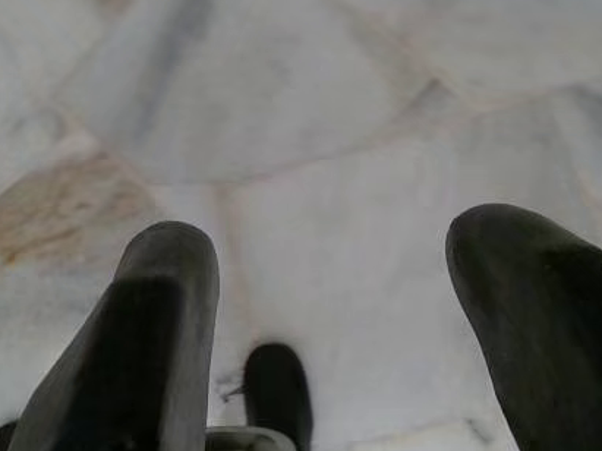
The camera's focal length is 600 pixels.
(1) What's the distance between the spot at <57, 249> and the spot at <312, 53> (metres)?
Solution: 0.370m or so.
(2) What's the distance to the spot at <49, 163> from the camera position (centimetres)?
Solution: It's 68.1cm away.
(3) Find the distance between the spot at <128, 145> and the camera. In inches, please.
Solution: 26.6in, roughly.
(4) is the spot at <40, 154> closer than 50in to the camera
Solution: yes
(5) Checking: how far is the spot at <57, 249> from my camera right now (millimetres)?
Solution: The depth is 669mm.
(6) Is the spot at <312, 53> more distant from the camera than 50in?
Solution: no
